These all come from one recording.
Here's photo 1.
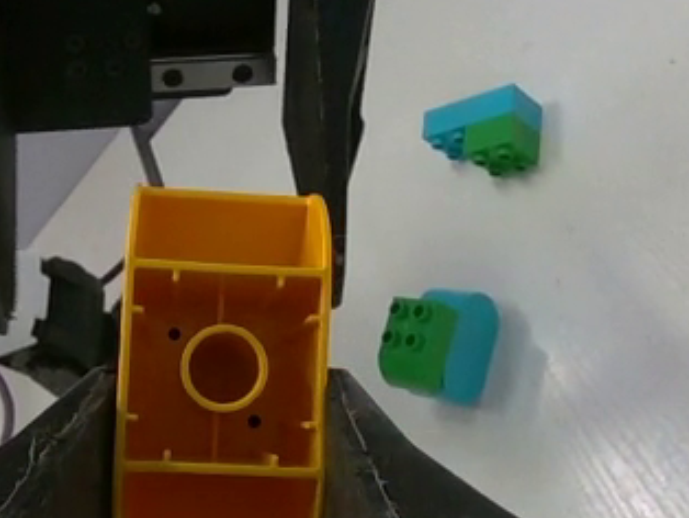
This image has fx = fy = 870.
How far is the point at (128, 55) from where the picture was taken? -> about 0.22 meters
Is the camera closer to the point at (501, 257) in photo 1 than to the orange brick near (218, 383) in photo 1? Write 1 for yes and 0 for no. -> 0
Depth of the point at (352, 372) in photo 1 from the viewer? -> about 0.57 meters
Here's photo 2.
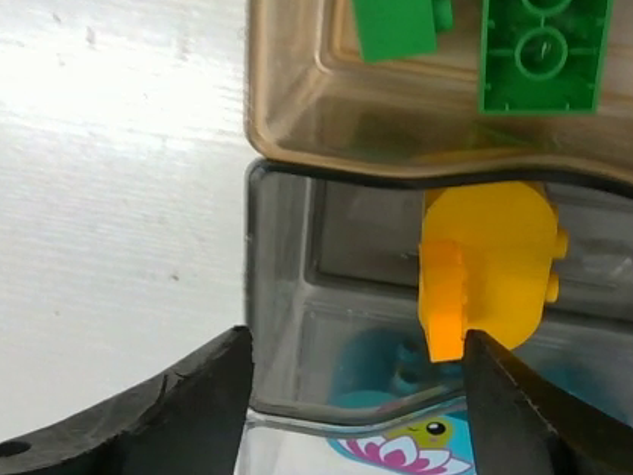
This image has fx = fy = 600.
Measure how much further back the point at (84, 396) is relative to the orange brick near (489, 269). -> about 0.11 meters
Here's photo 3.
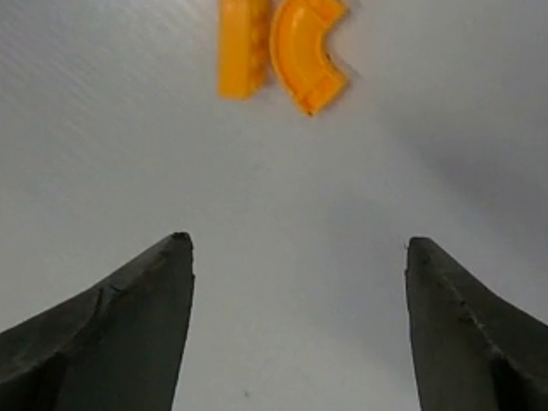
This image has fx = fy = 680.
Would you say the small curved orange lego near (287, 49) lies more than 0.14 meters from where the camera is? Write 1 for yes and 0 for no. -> 1
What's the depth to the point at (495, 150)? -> about 0.21 meters
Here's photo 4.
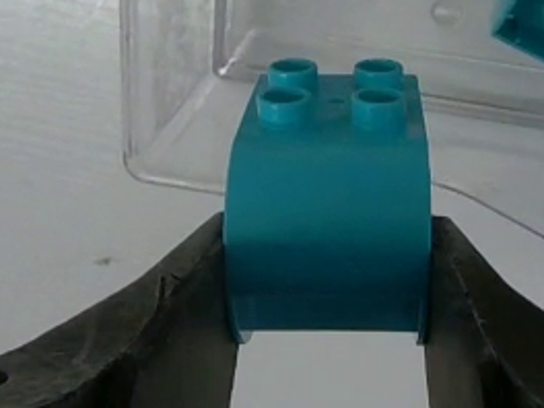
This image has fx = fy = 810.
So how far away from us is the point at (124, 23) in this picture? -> about 0.20 meters
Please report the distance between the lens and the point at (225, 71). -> about 0.28 meters
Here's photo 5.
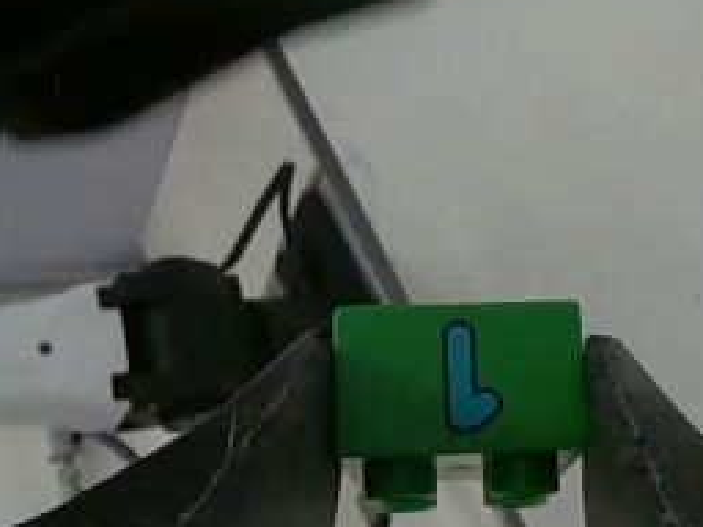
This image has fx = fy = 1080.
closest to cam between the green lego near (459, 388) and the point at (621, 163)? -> the green lego near (459, 388)
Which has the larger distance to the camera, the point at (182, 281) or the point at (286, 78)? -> the point at (286, 78)
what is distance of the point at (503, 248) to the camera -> about 0.53 meters
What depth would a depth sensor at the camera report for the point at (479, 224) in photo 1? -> about 0.53 meters
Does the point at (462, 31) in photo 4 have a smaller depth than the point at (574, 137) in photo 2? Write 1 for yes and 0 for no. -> 0
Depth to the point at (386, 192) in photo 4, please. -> about 0.12 meters
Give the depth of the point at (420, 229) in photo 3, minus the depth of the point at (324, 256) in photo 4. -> 0.11 meters
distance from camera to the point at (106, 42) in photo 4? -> about 0.28 meters
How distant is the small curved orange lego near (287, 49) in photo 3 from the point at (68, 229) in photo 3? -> about 0.12 meters
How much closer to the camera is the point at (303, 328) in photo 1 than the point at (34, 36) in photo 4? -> 0.15 meters
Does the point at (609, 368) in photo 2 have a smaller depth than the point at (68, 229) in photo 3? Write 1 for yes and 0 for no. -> 1
